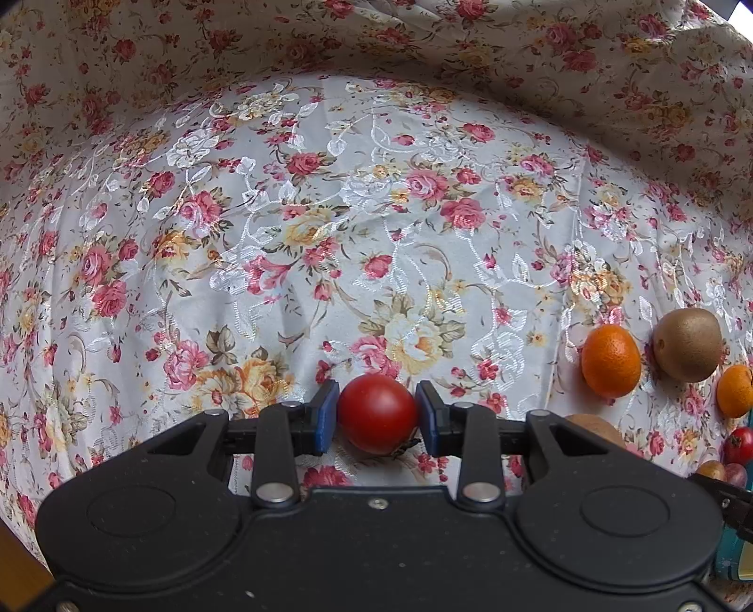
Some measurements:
Input: Would the red tomato at (377, 415) go between two walls 60mm apart?
Output: yes
Input: Okay, the kiwi at (681, 332) versus the red tomato at (377, 415): which one's closer to the camera?
Output: the red tomato
Input: What depth would a depth sensor at the camera report for the flowery cloth at (249, 203), in millimetres?
Output: 202mm
